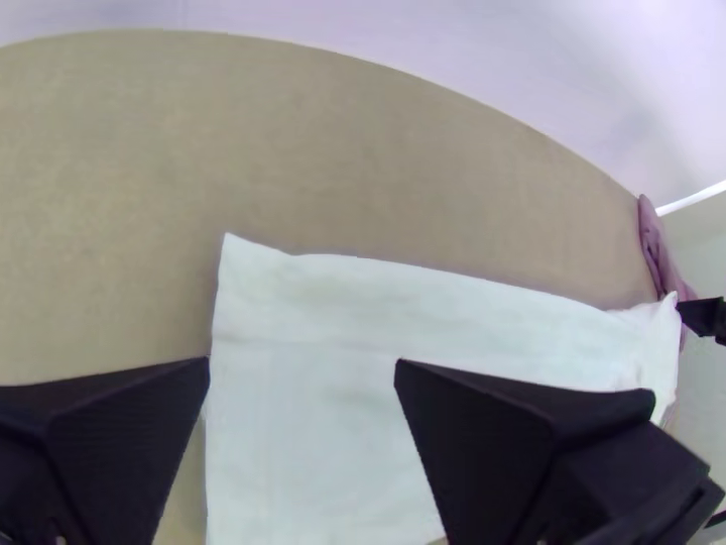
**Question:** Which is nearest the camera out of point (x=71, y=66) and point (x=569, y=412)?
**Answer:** point (x=569, y=412)

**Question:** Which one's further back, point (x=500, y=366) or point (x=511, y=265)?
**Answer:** point (x=511, y=265)

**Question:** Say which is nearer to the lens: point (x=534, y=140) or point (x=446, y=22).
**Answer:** point (x=446, y=22)

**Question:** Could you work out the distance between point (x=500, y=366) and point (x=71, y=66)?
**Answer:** 39.9 centimeters

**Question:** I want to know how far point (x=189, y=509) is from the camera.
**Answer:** 14.4 centimeters

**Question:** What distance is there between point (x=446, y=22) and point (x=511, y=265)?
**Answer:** 25.7 centimeters

